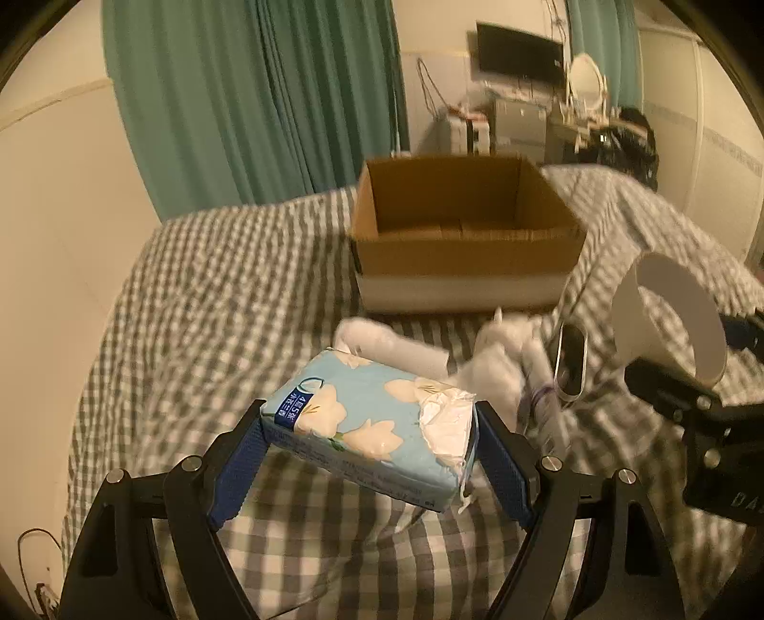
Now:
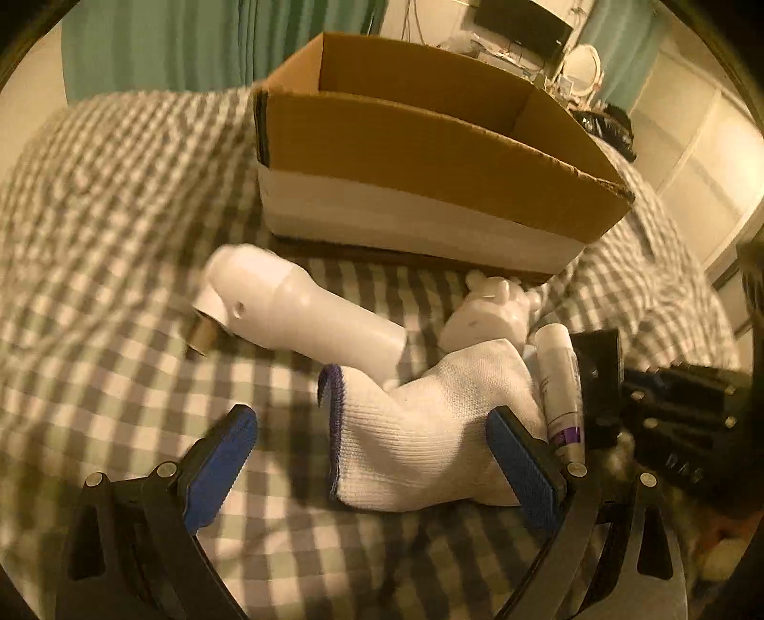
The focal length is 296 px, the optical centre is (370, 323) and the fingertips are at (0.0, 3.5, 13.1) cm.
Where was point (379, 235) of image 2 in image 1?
[430, 303]
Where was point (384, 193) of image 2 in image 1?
[426, 281]
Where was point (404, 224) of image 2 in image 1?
[443, 295]
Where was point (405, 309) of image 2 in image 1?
[452, 344]
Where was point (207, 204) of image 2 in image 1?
[323, 296]
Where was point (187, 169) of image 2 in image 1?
[298, 272]
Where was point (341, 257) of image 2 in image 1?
[411, 319]
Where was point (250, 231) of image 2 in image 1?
[353, 311]
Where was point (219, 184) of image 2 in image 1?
[325, 283]
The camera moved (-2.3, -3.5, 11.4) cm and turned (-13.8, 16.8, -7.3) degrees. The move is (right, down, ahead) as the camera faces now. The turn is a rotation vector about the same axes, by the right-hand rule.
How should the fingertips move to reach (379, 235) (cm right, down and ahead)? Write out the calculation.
Same point in image 1: (430, 303)
Lens distortion: small
With the camera's turn undone = (430, 303) rotated by (13.8, -16.8, 7.3) degrees = (350, 232)
Shift in x = 350 - 379 = -29 px
Pixels from centre = 350 - 370 = -20 px
Depth = (focal length * move right - pixels from centre * move ahead) / shift = (296 * (-2.3) - (-20) * 11.4) / (-29) = (-680.8 - (-228)) / (-29) = -452.8 / (-29) = 15.6 cm
Right of the camera ~ 0.5 cm
Down from the camera ~ -4.8 cm
Offset = (right, down, depth) - fingertips = (0.5, -4.8, 15.6) - (0.0, 3.5, 13.1) = (0.5, -8.3, 2.5) cm
Is that point where the fingertips would close? no
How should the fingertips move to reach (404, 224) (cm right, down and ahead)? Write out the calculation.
Same point in image 1: (443, 295)
Lens distortion: small
With the camera's turn undone = (443, 295) rotated by (13.8, -16.8, 7.3) degrees = (364, 226)
Shift in x = 364 - 404 = -40 px
Pixels from centre = 364 - 370 = -6 px
Depth = (focal length * move right - pixels from centre * move ahead) / shift = (296 * (-2.3) - (-6) * 11.4) / (-40) = (-680.8 - (-68.4)) / (-40) = -612.4 / (-40) = 15.3 cm
Right of the camera ~ 1.9 cm
Down from the camera ~ -5.3 cm
Offset = (right, down, depth) - fingertips = (1.9, -5.3, 15.3) - (0.0, 3.5, 13.1) = (1.9, -8.8, 2.2) cm
Is that point where the fingertips would close? no
